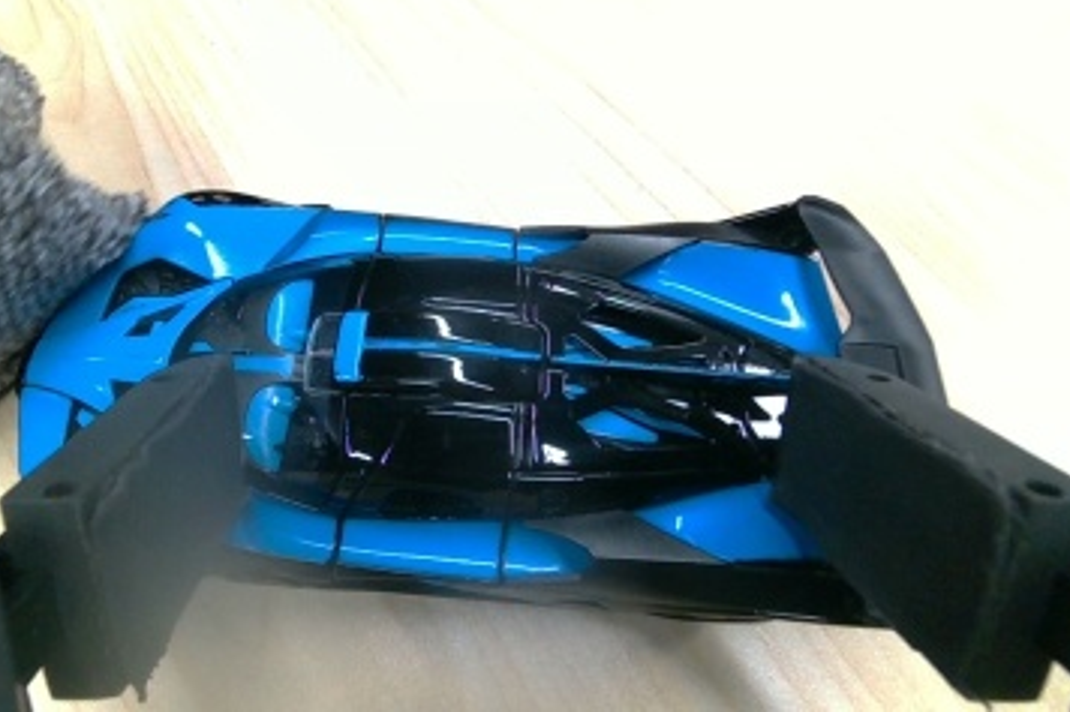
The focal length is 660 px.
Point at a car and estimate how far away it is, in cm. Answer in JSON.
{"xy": [512, 386], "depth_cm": 9.6}
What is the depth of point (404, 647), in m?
0.111
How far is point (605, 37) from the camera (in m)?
0.176
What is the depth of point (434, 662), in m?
0.110
